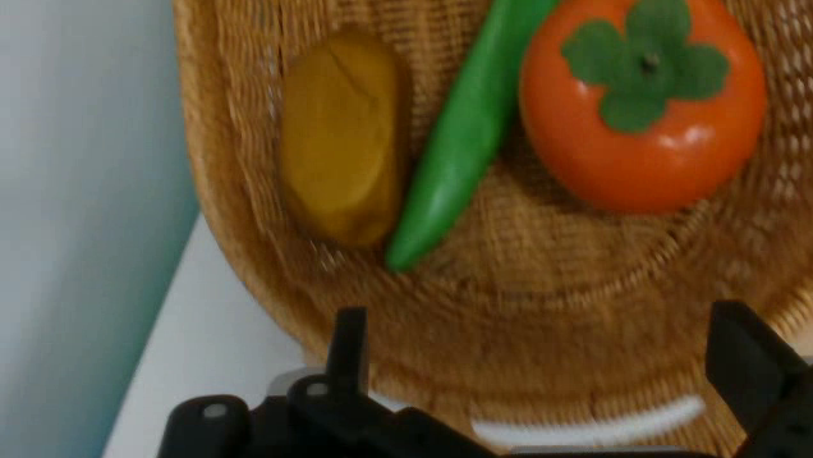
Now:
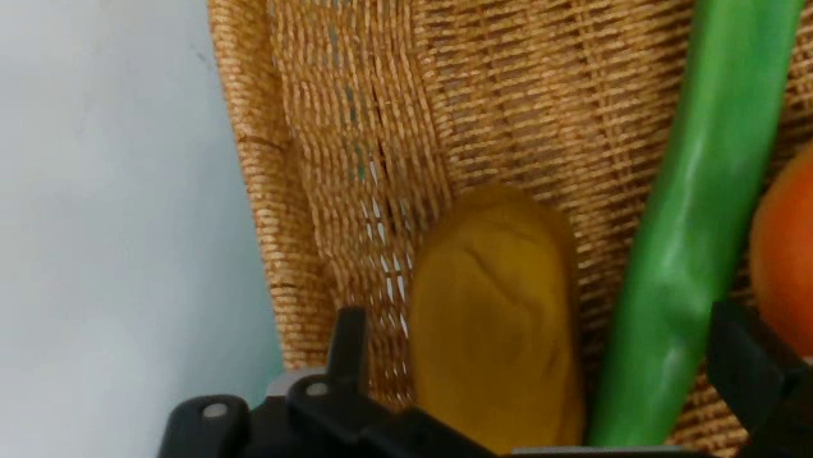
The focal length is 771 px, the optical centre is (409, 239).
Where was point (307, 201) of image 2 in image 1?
[216, 16]
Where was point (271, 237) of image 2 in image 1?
[187, 25]
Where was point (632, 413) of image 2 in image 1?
[433, 194]
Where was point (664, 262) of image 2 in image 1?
[469, 93]
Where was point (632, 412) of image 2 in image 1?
[433, 193]
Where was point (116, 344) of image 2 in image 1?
[22, 182]
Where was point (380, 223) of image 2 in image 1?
[270, 60]
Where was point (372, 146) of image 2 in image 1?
[273, 3]
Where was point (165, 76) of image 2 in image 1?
out of view
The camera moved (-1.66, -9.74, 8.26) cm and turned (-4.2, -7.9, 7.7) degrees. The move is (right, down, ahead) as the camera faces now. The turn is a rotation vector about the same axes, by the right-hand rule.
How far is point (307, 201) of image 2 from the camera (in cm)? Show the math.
Match in image 1: (216, 16)
Lens distortion: small
Without the rotation = (216, 16) rotated by (4.2, 7.9, -7.7) degrees = (291, -19)
Parallax in y = -19 - 201 = -220 px
Pixels from centre = -19 - 239 = -258 px
Depth = (focal length · move down - pixels from centre · move ahead) / parallax = (771 · (-9.74) - (-258) · 8.26) / (-220) = (-7509.54 - (-2131.08)) / (-220) = -5378.46 / (-220) = 24.4 cm
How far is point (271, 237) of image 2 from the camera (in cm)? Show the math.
Match in image 1: (187, 25)
Lens distortion: small
Without the rotation = (187, 25) rotated by (4.2, 7.9, -7.7) degrees = (265, -5)
Parallax in y = -5 - 237 = -242 px
Pixels from centre = -5 - 239 = -244 px
Depth = (focal length · move down - pixels from centre · move ahead) / parallax = (771 · (-9.74) - (-244) · 8.26) / (-242) = (-7509.54 - (-2015.44)) / (-242) = -5494.1 / (-242) = 22.7 cm
